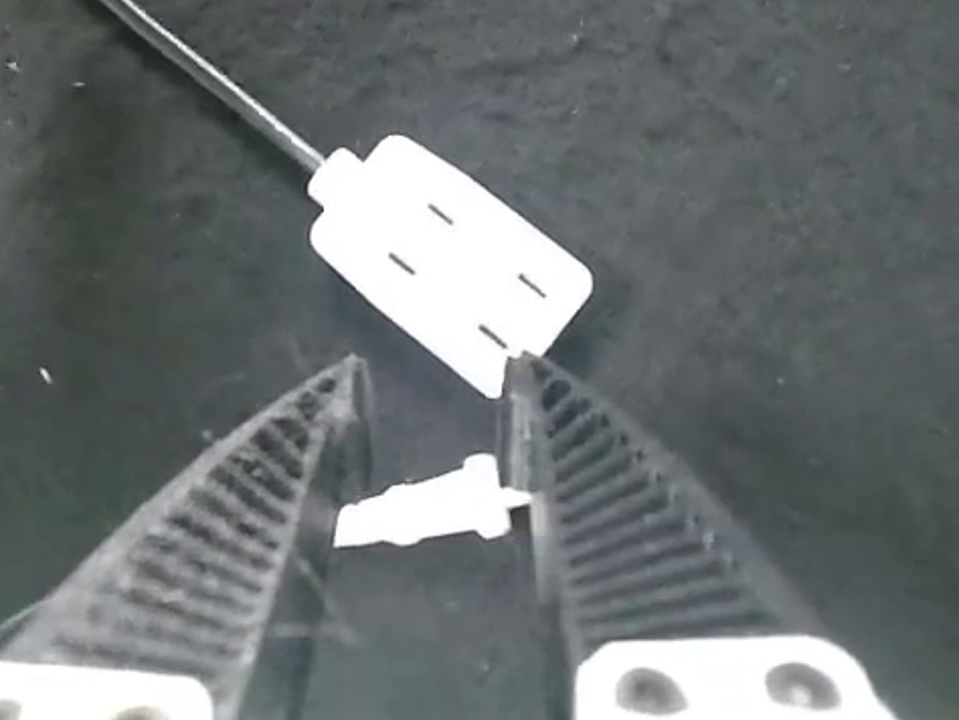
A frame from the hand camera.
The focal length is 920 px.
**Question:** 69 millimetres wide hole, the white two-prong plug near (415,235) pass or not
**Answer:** Yes

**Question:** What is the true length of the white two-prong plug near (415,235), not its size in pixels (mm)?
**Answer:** 57

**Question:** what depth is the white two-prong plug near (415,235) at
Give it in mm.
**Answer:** 171

